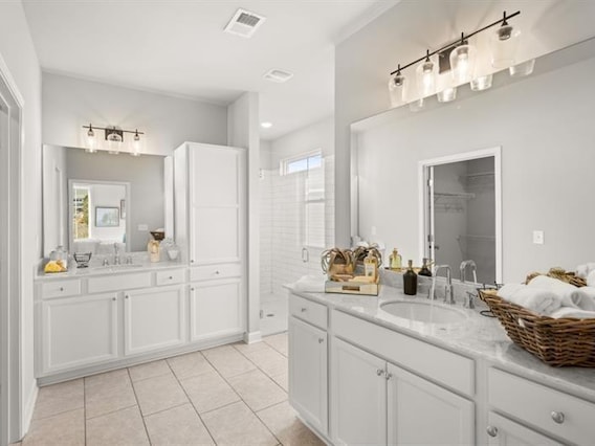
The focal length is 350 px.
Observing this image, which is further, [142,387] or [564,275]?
[142,387]

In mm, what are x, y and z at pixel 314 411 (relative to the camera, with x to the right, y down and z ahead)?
(105, 1122, 2084)

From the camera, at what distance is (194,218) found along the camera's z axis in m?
3.63

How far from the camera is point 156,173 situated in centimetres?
393

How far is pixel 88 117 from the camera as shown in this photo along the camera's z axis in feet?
11.9

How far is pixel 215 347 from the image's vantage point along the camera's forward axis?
12.4ft

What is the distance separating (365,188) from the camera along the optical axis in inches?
99.3

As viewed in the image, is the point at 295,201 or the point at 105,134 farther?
the point at 295,201

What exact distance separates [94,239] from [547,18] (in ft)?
12.9

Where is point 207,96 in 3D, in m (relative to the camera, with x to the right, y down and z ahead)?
(-1.03, -1.46, 4.09)

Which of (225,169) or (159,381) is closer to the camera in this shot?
(159,381)

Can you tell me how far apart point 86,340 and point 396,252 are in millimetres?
2774

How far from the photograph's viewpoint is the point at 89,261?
3.54m

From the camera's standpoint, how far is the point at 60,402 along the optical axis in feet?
8.94

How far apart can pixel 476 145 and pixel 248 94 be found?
2.75m

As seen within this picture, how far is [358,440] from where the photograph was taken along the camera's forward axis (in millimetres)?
1756

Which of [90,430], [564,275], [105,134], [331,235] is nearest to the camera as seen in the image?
[564,275]

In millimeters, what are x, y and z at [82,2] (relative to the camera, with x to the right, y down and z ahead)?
(-1396, -1433, 2336)

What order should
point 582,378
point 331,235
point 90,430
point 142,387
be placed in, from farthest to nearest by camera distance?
1. point 331,235
2. point 142,387
3. point 90,430
4. point 582,378

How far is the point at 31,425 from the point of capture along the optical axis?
2.42 meters

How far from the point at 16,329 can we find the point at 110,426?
2.87 feet

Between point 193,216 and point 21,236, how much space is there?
5.00 ft

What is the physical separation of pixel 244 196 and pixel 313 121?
1.80 m
